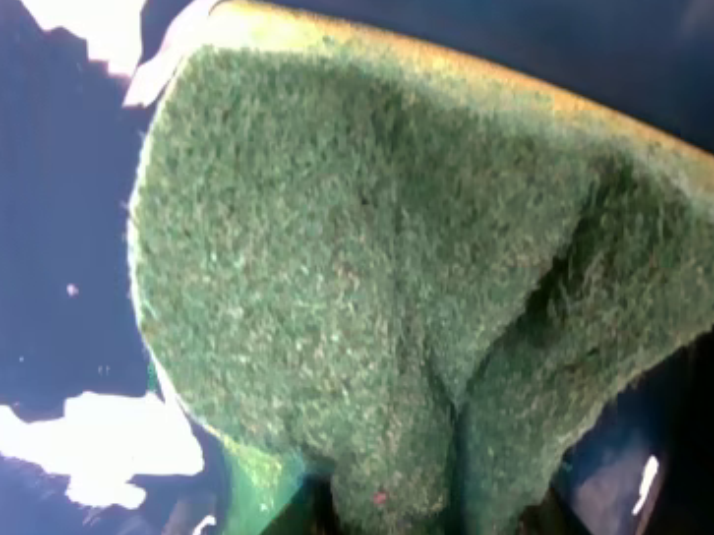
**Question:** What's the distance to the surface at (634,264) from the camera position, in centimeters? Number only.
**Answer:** 7.4

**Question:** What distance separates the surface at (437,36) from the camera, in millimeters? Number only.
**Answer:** 80

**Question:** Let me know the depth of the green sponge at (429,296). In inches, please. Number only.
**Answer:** 3.1

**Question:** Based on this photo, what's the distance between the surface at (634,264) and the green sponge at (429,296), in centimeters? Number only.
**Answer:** 2.5

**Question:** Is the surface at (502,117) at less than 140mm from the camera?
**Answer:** yes

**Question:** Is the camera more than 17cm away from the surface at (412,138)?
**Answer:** no

